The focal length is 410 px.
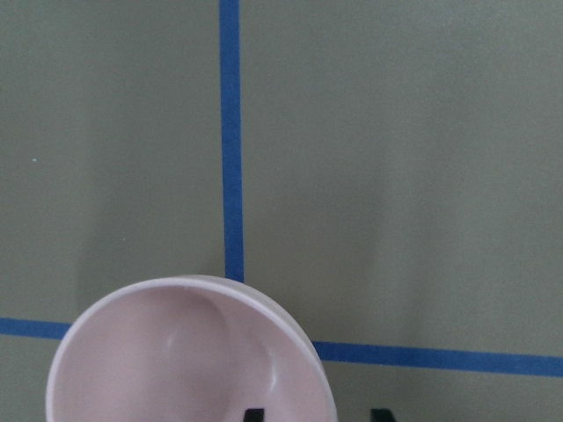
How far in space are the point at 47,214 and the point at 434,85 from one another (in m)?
0.212

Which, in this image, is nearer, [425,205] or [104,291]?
[425,205]

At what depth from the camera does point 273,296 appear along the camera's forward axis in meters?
0.209

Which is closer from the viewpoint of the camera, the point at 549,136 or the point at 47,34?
the point at 549,136

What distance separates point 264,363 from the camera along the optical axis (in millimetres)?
201

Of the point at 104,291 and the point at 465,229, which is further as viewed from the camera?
the point at 104,291

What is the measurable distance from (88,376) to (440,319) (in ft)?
0.539

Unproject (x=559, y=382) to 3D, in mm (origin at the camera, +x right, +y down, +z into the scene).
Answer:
(133, 83, 193)

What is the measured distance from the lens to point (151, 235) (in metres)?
0.215

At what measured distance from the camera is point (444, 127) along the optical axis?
0.190 metres

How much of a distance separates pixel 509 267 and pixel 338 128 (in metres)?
0.105

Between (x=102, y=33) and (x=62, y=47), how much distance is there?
0.95 inches

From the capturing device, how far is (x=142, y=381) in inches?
7.68

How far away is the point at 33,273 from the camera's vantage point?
8.99 inches

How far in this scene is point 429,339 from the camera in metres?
0.200

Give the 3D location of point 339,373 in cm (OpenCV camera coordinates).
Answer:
(3.0, 8.4, 20.8)

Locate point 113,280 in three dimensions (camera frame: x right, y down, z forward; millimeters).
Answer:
(-91, 38, 221)

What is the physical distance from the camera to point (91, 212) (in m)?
0.219

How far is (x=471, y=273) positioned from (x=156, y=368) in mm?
160

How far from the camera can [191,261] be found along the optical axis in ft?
0.701

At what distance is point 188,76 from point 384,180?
0.110 m
